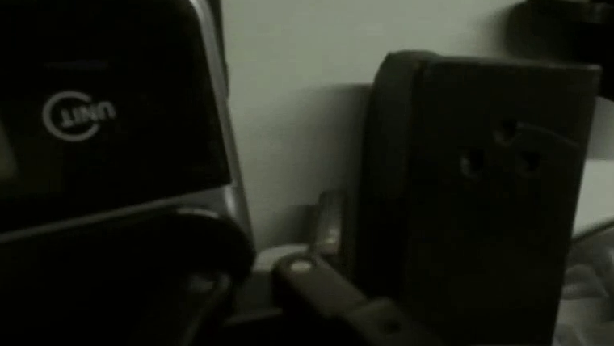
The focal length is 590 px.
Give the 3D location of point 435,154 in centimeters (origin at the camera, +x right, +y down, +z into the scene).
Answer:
(2.9, -0.4, 13.1)

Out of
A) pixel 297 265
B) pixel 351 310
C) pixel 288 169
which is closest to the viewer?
pixel 351 310

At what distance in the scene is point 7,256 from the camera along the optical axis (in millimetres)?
130

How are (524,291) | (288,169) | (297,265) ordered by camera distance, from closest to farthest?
(297,265)
(524,291)
(288,169)

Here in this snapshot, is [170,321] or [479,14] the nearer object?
[170,321]

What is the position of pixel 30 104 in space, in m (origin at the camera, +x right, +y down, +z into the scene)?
(-0.054, -0.014, 0.124)

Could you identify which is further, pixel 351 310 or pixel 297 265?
pixel 297 265

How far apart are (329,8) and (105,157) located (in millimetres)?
68

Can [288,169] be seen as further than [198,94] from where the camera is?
Yes

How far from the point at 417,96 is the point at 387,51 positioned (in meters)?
0.040

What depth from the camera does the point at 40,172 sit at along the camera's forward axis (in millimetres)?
129

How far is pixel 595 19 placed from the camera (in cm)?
14.4

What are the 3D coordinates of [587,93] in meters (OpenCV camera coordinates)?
(0.064, -0.018, 0.128)

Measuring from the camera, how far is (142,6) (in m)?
0.120

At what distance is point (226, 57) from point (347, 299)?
0.258 feet

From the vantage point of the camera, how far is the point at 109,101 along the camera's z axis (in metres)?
0.126

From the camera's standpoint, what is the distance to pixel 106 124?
0.418ft

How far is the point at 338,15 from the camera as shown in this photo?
158 mm

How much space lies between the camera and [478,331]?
14.7 centimetres

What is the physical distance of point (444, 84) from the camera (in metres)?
0.125

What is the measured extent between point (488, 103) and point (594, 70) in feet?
0.083
